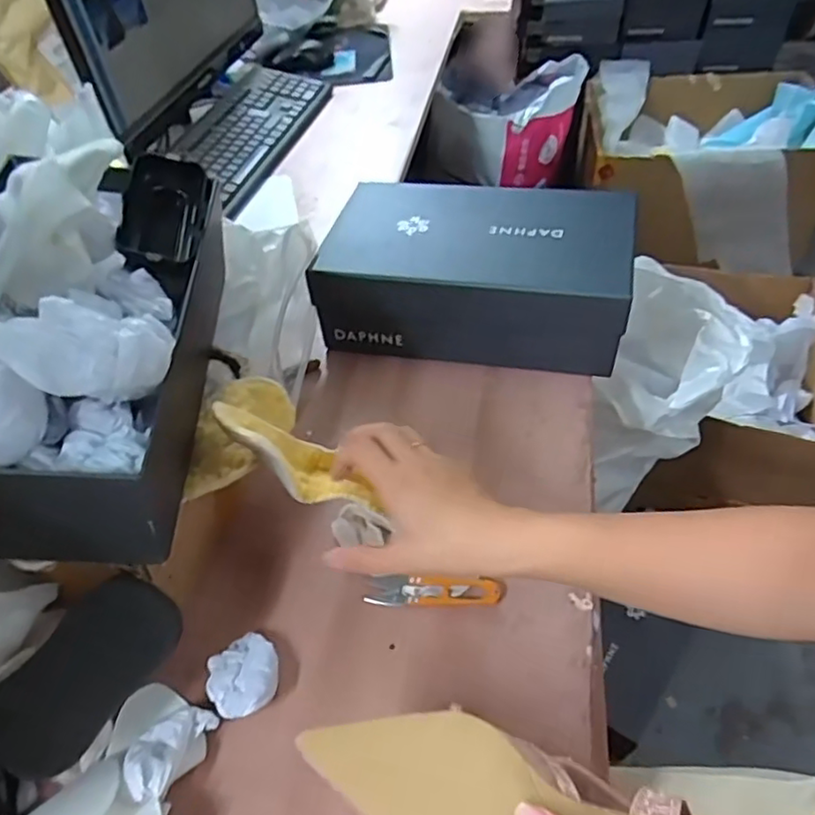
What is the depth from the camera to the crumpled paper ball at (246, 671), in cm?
43.7
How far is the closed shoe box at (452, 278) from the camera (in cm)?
65.2
